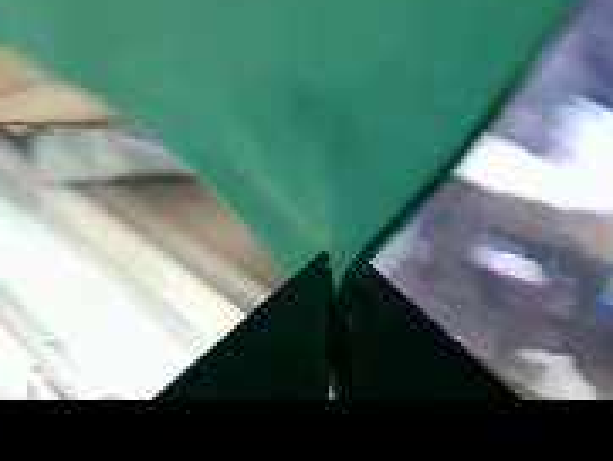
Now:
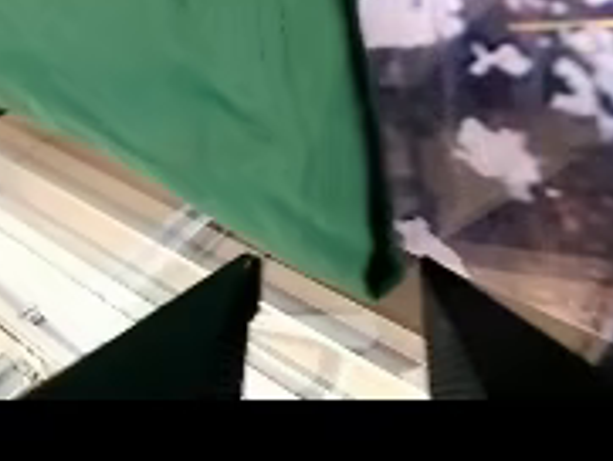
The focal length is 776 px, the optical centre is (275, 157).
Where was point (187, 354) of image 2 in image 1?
on the gripper
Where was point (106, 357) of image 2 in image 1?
on the gripper
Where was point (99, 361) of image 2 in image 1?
on the gripper
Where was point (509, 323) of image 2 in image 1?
on the gripper
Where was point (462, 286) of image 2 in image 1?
on the gripper
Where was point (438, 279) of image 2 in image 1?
on the gripper
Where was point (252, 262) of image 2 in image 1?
on the gripper
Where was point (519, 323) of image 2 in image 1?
on the gripper
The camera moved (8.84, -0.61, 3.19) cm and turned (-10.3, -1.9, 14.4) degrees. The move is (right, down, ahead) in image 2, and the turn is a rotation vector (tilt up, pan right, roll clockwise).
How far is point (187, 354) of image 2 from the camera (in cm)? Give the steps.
Match in image 1: it moves with the camera, so can't triangulate
Estimated depth ≈ 11.6 cm
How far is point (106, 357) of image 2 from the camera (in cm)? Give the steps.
Match in image 1: it moves with the camera, so can't triangulate
Estimated depth ≈ 11.4 cm
